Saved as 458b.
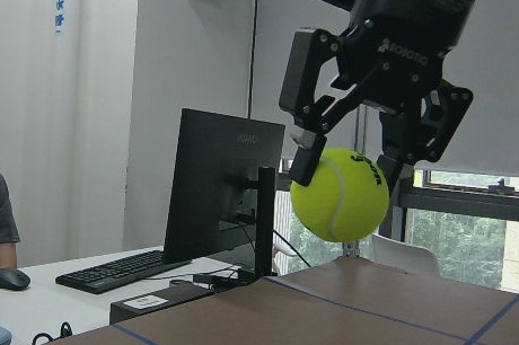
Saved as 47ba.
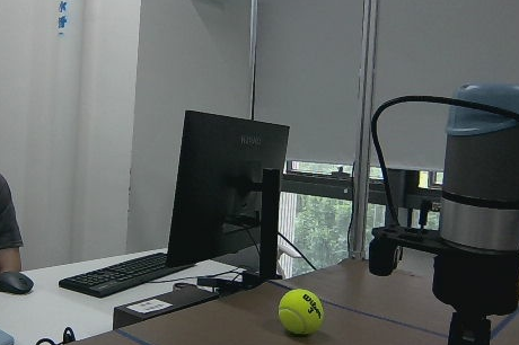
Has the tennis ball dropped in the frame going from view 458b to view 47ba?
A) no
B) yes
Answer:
B) yes
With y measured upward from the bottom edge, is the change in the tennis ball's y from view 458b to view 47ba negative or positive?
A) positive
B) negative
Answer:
B) negative
